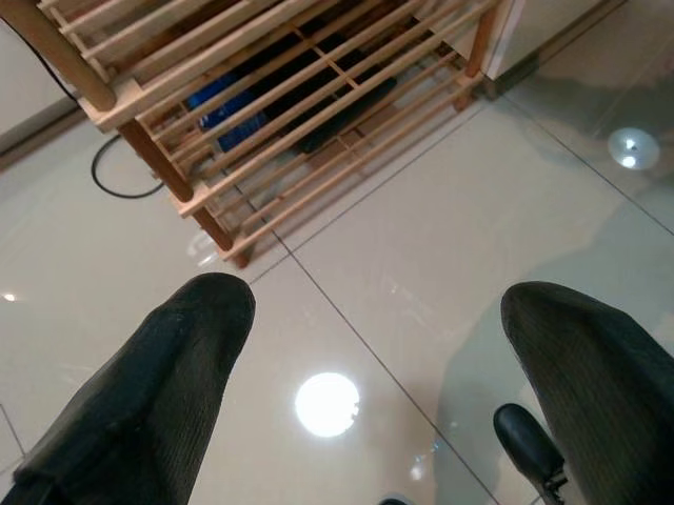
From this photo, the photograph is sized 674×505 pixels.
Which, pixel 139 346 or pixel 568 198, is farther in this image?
pixel 568 198

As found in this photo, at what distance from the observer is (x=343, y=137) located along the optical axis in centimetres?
83.1

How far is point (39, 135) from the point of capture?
34.89 inches

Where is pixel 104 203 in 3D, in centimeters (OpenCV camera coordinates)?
(-46.5, -9.7, 83.8)

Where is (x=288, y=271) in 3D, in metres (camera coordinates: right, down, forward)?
(-0.096, 0.035, 0.771)

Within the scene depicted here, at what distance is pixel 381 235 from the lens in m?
0.788

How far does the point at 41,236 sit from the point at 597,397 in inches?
38.61

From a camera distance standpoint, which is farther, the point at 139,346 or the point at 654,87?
the point at 654,87

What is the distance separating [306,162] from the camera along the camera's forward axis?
0.823 meters

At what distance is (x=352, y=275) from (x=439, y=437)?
0.977ft

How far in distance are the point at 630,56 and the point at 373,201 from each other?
652 mm

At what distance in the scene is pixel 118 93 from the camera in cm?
35.8

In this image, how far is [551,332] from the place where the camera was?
0.083 meters

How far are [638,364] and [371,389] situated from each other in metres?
0.665

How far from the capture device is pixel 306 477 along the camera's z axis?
653 millimetres

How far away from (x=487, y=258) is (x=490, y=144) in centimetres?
24.1

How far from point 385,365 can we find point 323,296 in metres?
0.158

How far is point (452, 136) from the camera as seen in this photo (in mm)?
854

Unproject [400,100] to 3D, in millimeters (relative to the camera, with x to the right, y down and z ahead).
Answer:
(119, -308, 865)

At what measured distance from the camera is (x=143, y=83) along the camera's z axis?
0.373m

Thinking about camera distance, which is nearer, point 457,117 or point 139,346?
point 139,346
